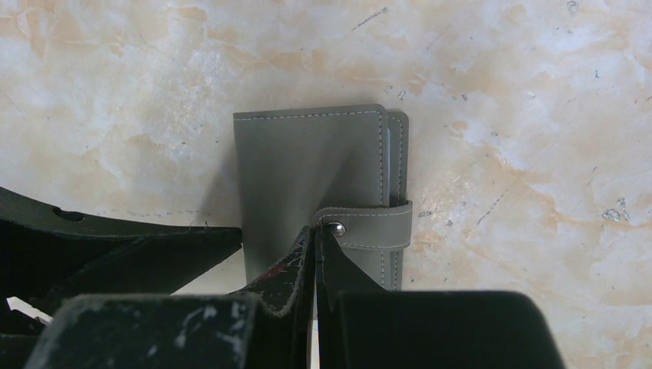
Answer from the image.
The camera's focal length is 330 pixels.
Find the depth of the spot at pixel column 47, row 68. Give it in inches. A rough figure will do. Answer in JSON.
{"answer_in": 7}
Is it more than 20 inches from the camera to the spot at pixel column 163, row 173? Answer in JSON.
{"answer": false}
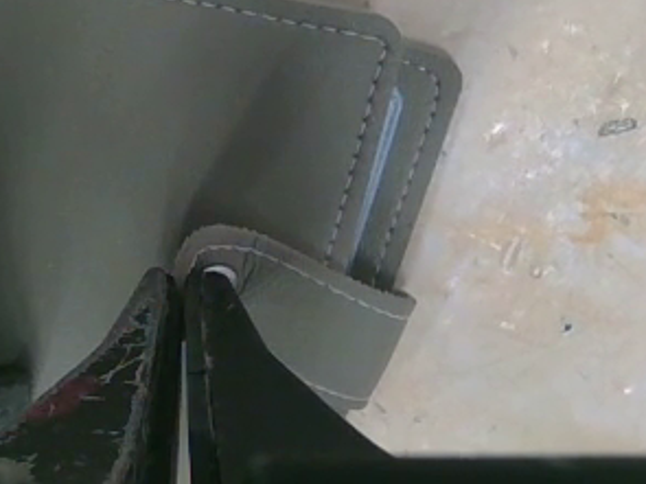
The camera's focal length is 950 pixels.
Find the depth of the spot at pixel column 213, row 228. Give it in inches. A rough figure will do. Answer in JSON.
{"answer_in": 6}
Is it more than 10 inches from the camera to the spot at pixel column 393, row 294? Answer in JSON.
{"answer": false}
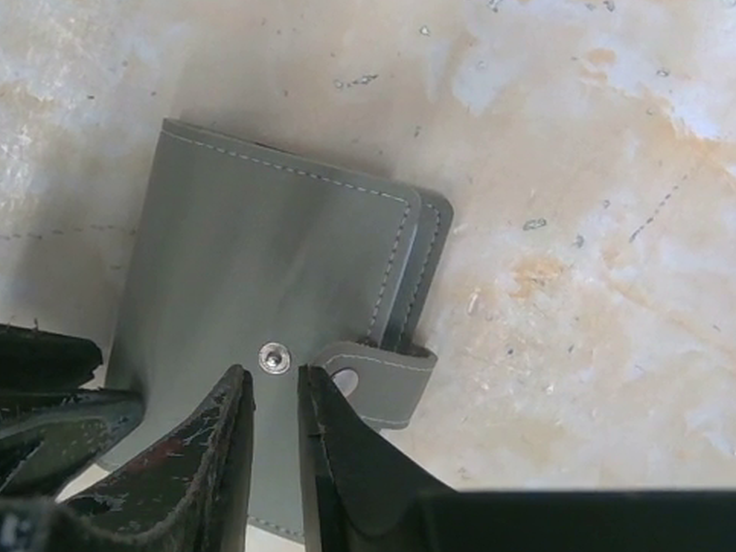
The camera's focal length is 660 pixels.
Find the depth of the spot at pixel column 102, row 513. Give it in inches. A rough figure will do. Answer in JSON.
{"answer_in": 3}
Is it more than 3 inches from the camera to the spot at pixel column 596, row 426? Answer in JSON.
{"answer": true}
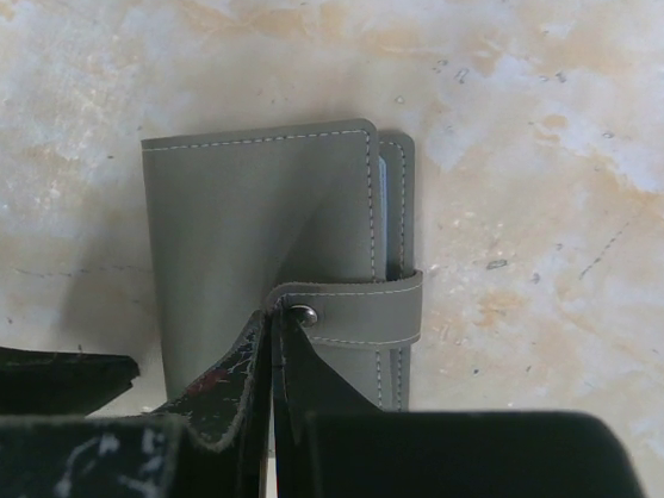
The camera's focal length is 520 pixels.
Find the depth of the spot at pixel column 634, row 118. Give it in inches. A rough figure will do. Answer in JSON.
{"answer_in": 6}
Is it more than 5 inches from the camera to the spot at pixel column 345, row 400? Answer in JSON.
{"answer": false}
